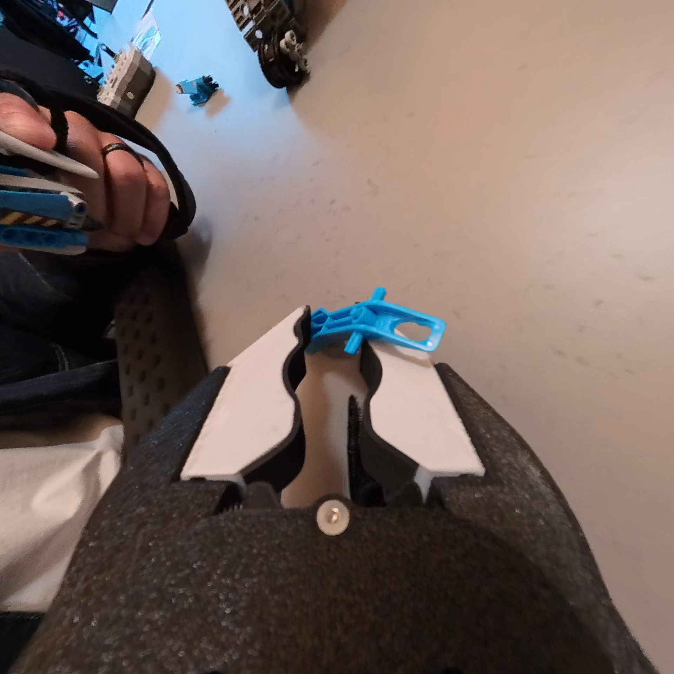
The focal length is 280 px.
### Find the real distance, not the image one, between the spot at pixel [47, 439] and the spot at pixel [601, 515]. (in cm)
Around 43.1 cm.

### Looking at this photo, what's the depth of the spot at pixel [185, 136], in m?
0.318 m or so.

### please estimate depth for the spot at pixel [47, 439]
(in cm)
28.8 cm or so.

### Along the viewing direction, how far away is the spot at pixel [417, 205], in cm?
The camera is 14.9 cm from the spot at pixel [417, 205].

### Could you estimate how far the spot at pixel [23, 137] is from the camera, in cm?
It's 11.7 cm away.

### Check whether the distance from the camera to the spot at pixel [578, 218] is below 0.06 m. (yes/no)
no

